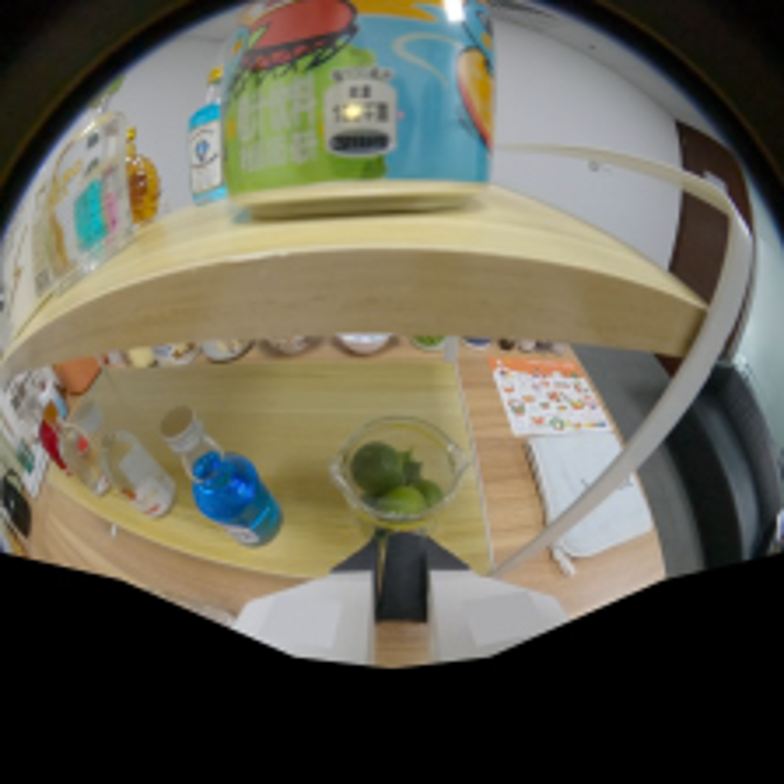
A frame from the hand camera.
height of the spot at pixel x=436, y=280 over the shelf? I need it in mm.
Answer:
About 165 millimeters.
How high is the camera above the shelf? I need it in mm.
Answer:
About 178 millimeters.
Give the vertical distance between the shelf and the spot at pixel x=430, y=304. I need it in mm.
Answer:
About 162 millimeters.
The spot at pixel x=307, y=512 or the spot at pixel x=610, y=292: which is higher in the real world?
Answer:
The spot at pixel x=610, y=292.
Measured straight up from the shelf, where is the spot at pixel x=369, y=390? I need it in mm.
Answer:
About 0 millimeters.
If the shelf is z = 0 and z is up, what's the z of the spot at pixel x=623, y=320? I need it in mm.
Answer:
About 163 millimeters.
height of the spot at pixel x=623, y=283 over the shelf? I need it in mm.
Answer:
About 168 millimeters.
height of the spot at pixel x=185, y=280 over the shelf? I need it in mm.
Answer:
About 167 millimeters.
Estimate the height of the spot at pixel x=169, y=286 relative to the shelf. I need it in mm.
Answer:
About 167 millimeters.
